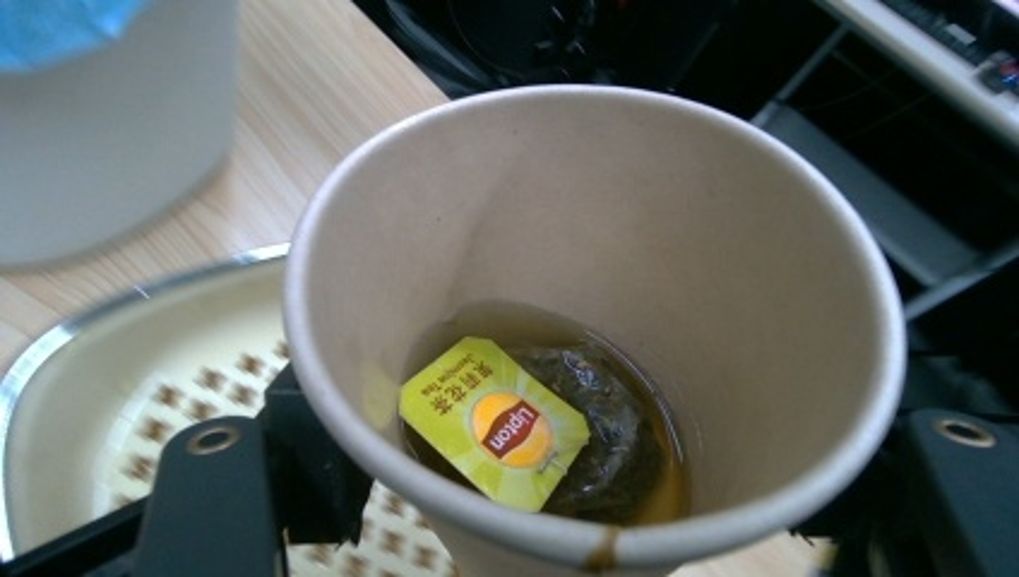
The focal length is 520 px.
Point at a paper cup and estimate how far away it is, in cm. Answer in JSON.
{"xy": [602, 316], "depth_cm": 13.0}
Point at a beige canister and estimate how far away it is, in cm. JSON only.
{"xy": [106, 397], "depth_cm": 14.5}
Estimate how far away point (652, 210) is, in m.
0.098
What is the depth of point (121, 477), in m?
0.142
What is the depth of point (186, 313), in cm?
15.8
